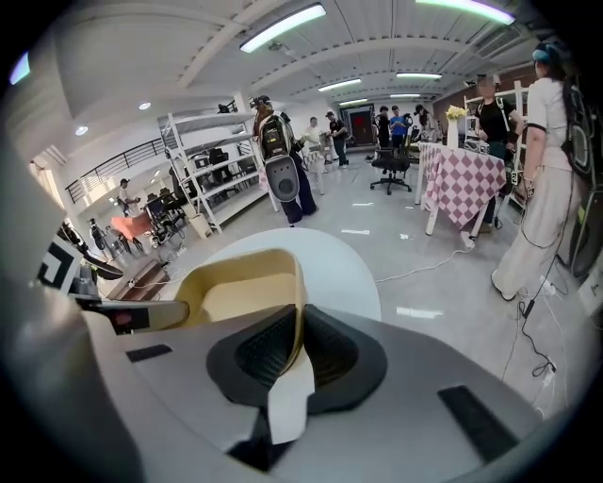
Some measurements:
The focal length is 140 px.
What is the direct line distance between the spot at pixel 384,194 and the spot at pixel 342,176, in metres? 1.55
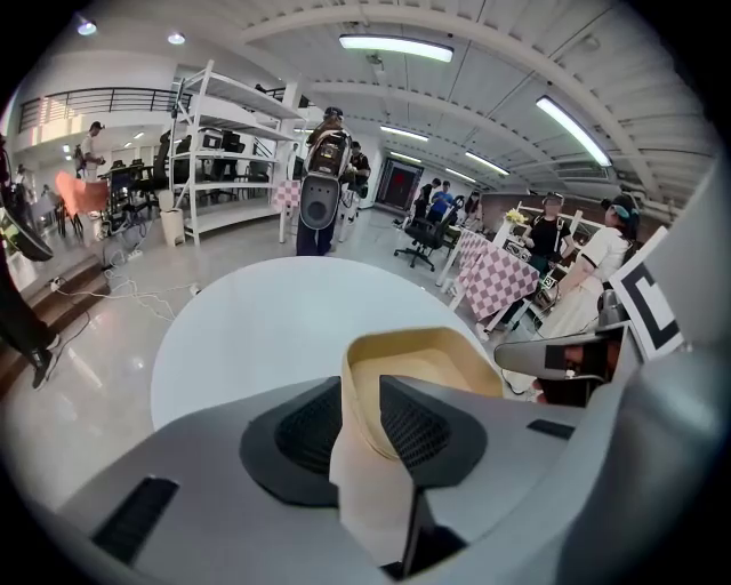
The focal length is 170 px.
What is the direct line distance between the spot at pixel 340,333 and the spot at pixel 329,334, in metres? 0.02
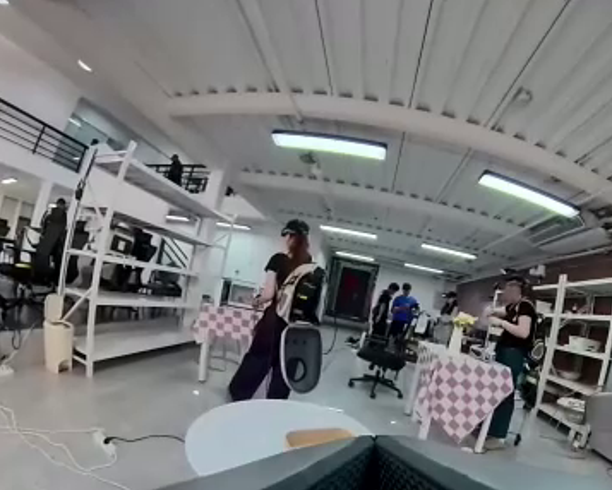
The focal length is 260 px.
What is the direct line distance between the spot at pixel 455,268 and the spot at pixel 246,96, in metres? 4.65
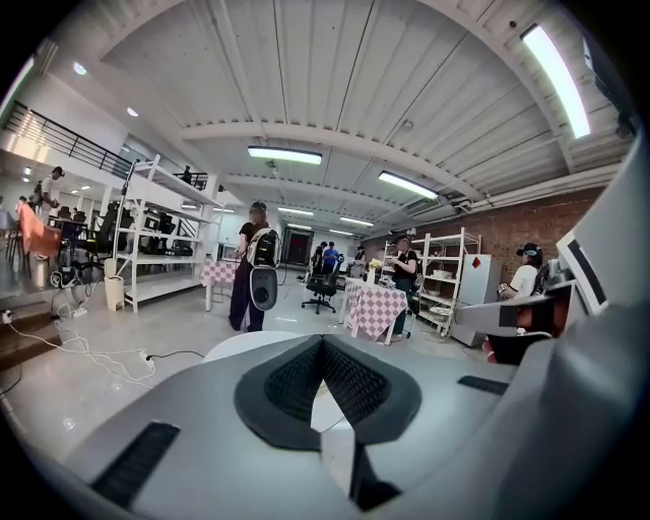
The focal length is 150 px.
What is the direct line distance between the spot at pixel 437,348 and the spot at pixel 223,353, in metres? 2.59
